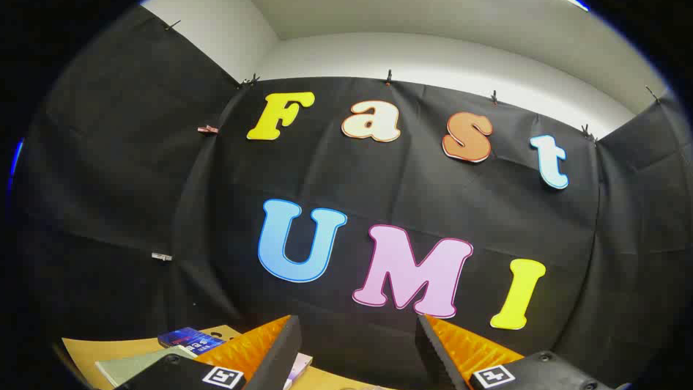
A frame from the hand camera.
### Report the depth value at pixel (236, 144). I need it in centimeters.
Around 108.7 cm

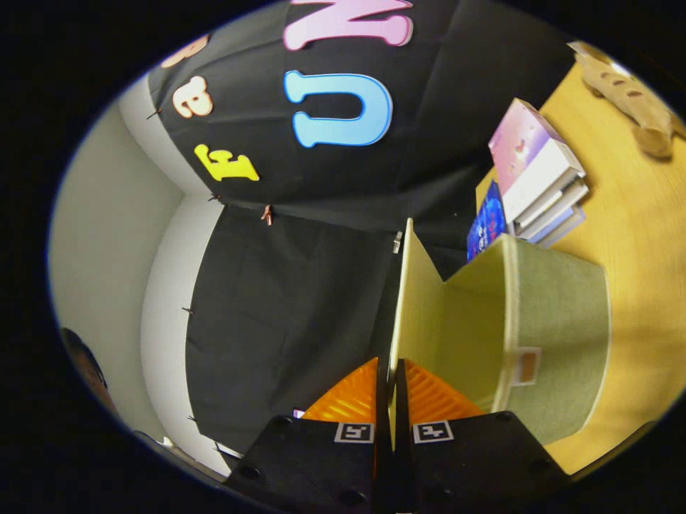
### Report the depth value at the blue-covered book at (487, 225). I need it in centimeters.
Around 40.9 cm

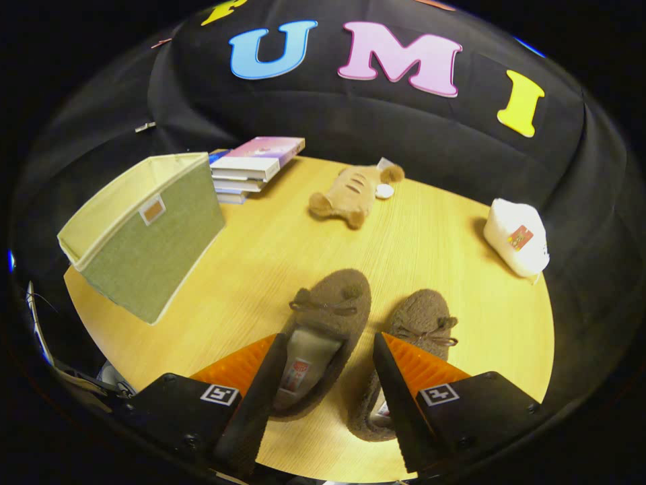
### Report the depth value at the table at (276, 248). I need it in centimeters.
Around 37.7 cm

